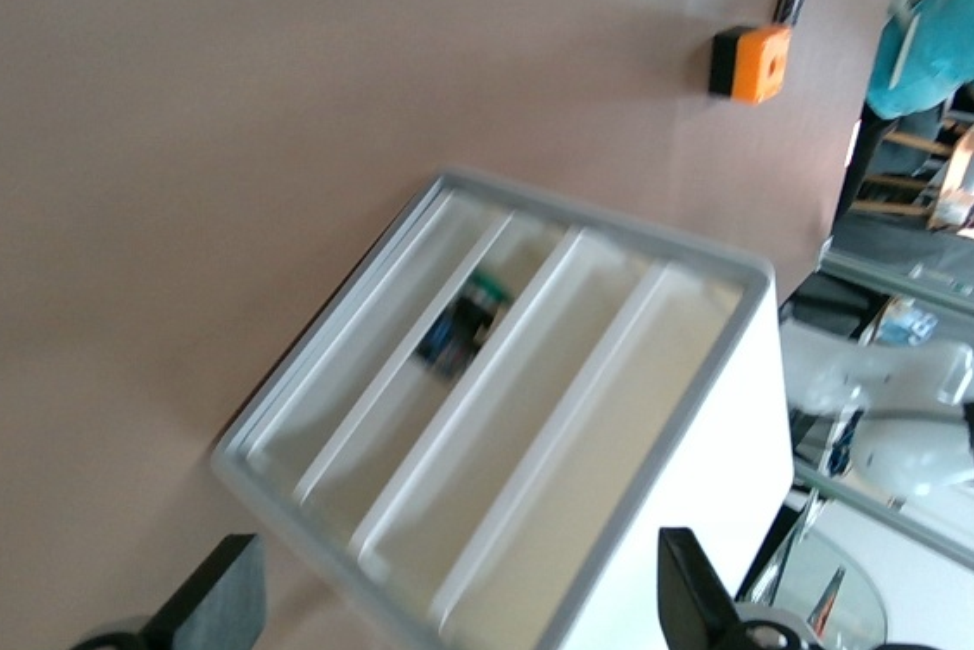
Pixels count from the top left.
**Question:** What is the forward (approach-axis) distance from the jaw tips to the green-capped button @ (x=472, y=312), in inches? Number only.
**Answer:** 12.5

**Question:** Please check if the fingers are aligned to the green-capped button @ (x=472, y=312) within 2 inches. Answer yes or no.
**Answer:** Yes

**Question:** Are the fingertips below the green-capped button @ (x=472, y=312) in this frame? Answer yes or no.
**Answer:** Yes

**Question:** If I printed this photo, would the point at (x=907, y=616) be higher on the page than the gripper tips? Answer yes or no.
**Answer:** No

